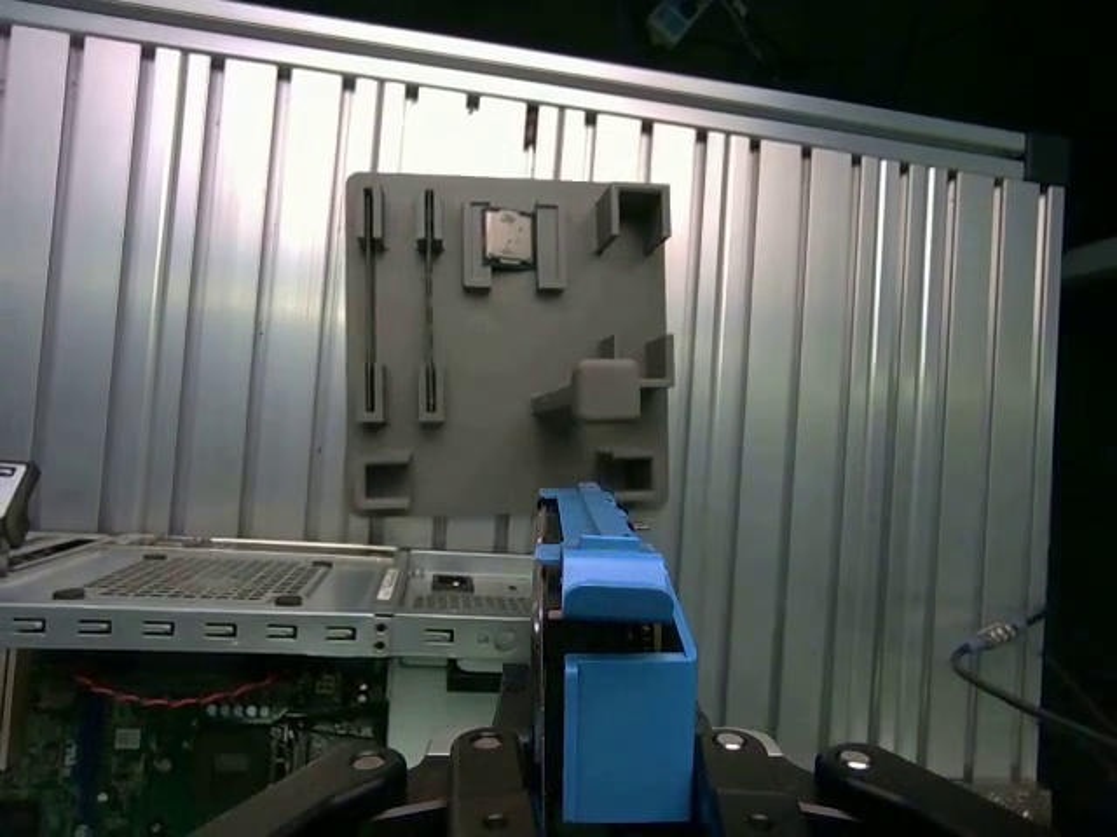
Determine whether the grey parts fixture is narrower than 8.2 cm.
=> no
